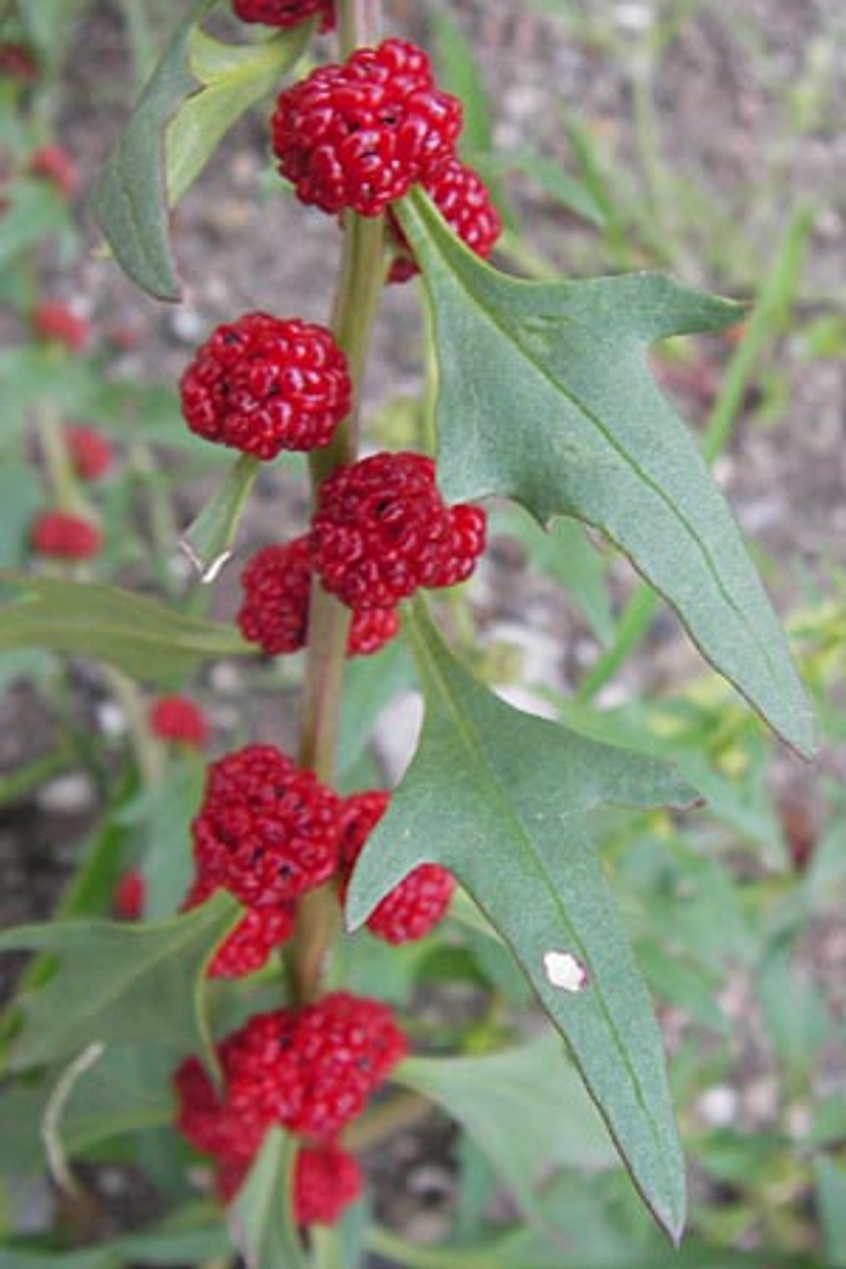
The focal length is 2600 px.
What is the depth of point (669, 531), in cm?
14.0
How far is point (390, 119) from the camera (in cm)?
14.3
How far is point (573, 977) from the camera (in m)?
0.145
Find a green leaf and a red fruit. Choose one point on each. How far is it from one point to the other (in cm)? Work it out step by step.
Green leaf: at (540, 886), depth ≈ 14.9 cm
Red fruit: at (291, 1095), depth ≈ 17.9 cm
Offset across the image ≈ 2.3 cm
Depth offset = 17.9 - 14.9 = 3.0 cm
Straight-line distance = √(offset across the image² + depth offset²) = √(2.3² + 3.0²) = 3.8 cm
